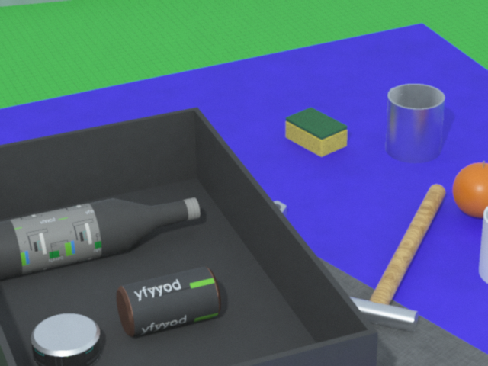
Q1. distance camera the sponge located at (x=316, y=131)
Report lengths in metres. Just the number.
A1. 2.08

Q2. Checking: how far is the can located at (x=168, y=301) from my camera right now? Report lengths in metres. Just the number.
A2. 1.67

Q3. Order the bottle located at (x=82, y=232) and the point at (x=169, y=97) by distance to the camera: which is closest?
A3. bottle located at (x=82, y=232)

Q4. Distance of the point at (x=49, y=22) relative to the mug located at (x=414, y=123)? Report lengths in metres. Just the number.
A4. 2.69

Q5. Work out how far the mug located at (x=414, y=123) is from the camera's viewpoint. Report lengths in metres. Just the number.
A5. 2.03

Q6. Of the point at (x=81, y=33) and the point at (x=157, y=81), which lies nearer to the camera?
A6. point at (x=157, y=81)

